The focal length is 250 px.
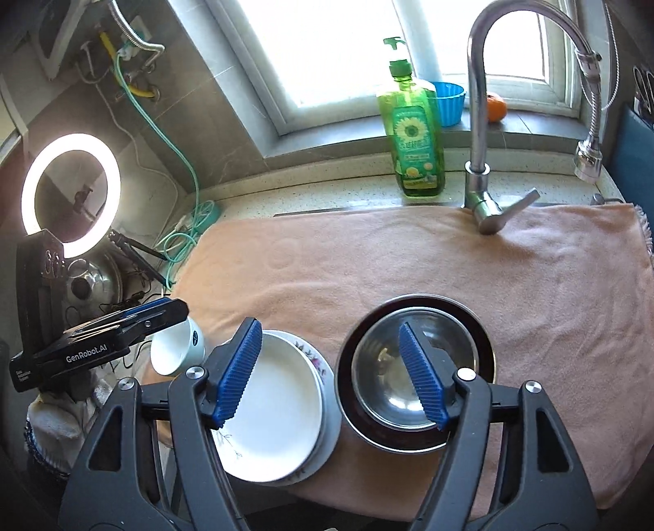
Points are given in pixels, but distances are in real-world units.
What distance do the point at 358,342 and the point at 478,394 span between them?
0.165 meters

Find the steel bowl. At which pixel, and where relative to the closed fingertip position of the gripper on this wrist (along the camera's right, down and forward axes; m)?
[393, 392], offset (0.058, 0.087, 0.073)

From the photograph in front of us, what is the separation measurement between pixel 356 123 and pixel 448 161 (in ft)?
0.735

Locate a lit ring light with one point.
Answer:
(70,188)

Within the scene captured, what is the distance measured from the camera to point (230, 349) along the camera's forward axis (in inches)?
3.58

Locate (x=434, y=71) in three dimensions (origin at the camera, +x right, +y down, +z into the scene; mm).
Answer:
(222, -389, 384)

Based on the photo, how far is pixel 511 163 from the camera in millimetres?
377

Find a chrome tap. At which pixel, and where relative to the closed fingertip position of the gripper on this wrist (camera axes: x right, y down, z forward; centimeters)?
(480, 123), offset (18.1, -19.8, 9.9)

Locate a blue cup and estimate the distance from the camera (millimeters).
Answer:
[450,102], 350 millimeters

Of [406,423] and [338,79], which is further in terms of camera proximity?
[338,79]

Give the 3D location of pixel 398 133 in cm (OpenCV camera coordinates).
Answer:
(10.5, -18.8, 33.7)

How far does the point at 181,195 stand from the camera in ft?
2.316

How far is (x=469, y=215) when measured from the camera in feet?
1.079

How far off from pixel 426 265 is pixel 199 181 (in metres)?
0.673

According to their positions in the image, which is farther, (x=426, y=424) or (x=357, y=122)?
(x=357, y=122)

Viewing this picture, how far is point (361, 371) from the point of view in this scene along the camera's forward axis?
0.208 m

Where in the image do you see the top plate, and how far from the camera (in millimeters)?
(274, 413), 251 millimeters

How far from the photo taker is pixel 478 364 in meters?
0.170

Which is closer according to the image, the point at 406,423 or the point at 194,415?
the point at 194,415

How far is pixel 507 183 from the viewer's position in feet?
1.245

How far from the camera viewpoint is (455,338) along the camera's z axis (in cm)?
19.4

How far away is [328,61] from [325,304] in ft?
1.725
